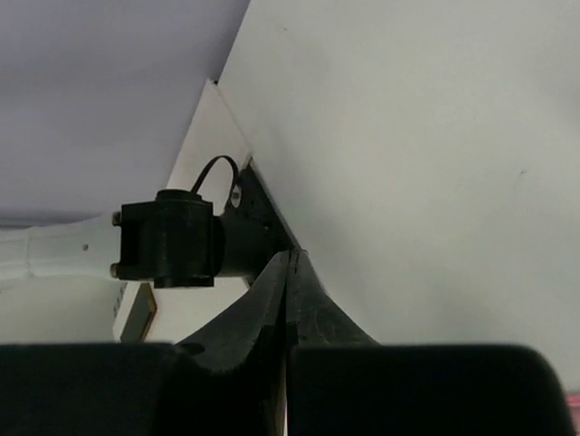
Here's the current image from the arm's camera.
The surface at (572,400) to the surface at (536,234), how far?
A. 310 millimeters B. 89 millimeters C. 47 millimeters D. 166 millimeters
B.
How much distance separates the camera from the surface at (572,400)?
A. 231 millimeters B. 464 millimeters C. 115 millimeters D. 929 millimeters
A.
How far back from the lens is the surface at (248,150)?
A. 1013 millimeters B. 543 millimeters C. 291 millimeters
B.
